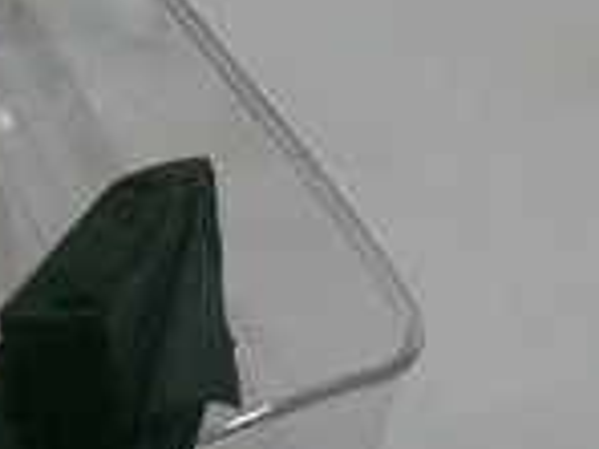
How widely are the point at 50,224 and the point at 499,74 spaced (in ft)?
0.59

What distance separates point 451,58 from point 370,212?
103 millimetres

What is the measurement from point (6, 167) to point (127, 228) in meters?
0.19

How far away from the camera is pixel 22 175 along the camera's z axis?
0.27m

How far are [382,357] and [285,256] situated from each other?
4.3 cm

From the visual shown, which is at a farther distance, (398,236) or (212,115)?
(398,236)

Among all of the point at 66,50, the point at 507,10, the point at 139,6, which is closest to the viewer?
the point at 139,6

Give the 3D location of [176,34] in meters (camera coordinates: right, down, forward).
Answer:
(-0.027, -0.042, 0.204)

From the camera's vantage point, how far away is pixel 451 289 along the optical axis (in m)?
0.25

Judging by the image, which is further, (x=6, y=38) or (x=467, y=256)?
(x=6, y=38)

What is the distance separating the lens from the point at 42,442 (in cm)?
7.8

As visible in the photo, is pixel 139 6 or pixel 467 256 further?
pixel 467 256

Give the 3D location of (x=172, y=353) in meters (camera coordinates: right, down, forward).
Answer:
(-0.013, 0.013, 0.091)

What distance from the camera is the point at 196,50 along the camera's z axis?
0.19 m

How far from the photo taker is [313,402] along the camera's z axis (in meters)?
0.12

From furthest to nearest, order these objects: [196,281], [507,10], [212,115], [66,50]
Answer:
[507,10], [66,50], [212,115], [196,281]

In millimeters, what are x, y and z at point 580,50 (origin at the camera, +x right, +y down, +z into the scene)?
(119, -74, 365)

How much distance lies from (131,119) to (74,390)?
8.73 inches

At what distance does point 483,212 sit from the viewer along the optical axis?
0.916ft

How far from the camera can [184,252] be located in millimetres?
98

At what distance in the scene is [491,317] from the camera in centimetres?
24.5

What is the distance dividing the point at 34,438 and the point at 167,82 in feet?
0.50

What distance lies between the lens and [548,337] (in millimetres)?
241
